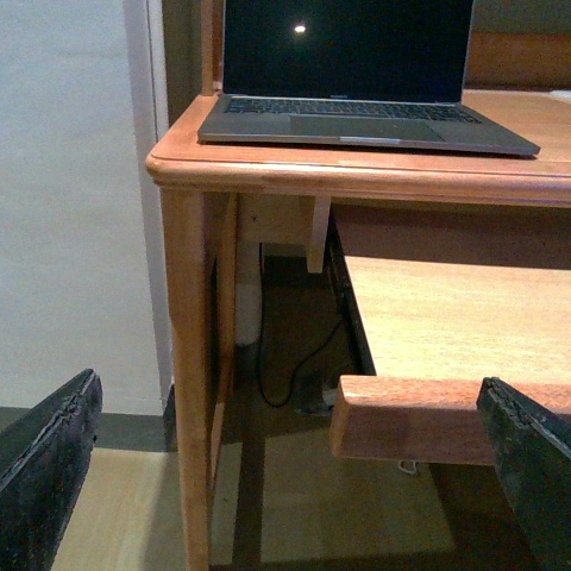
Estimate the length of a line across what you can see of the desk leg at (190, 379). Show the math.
True size ≈ 3.8 cm
Edge pixels: (174, 380), (209, 378)
Size in pixels = sqrt((209 - 174)^2 + (380 - 378)^2) = 35 px
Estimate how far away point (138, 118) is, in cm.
65.7
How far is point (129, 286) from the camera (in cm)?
77.4
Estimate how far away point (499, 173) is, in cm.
36.9
